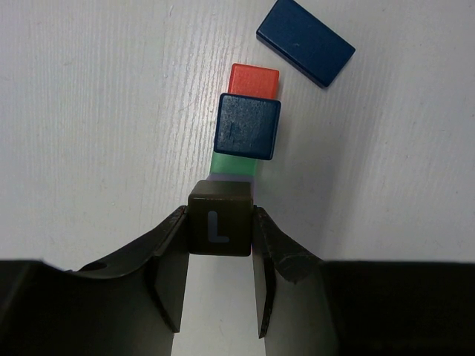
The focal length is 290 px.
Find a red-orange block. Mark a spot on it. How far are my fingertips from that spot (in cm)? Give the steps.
Where the fingertips would meet: at (221, 213), depth ≈ 14.9 cm
Red-orange block: at (254, 79), depth ≈ 18.0 cm
Ahead = object depth - fingertip depth = 18.0 - 14.9 = 3.1 cm
Right of the fingertips ≈ 1.9 cm
Down from the fingertips ≈ -7.9 cm
Distance = √(ahead² + right² + down²) = √(3.1² + 1.9² + (-7.9)²) = 8.7 cm
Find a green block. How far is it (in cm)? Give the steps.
Location: (234, 165)
Opposite edges: (210, 163), (255, 169)
Size in pixels = √((255 - 210)² + (169 - 163)²) = 45 px
Physical size ≈ 2.8 cm
Distance from the camera = focal length · physical size / size in pixels = 290 · 2.8 / 45 = 18.0 cm
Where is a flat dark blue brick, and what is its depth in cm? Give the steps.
Location: (305, 41)
Opposite edges: (268, 13), (341, 70)
Size in pixels = √((341 - 268)² + (70 - 13)²) = 93 px
Physical size ≈ 6.0 cm
Distance from the camera = focal length · physical size / size in pixels = 290 · 6.0 / 93 = 18.7 cm
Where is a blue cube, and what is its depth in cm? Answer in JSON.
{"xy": [247, 127], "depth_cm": 14.2}
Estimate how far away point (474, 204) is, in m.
0.214
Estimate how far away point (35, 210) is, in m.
0.241
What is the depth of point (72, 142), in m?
0.227
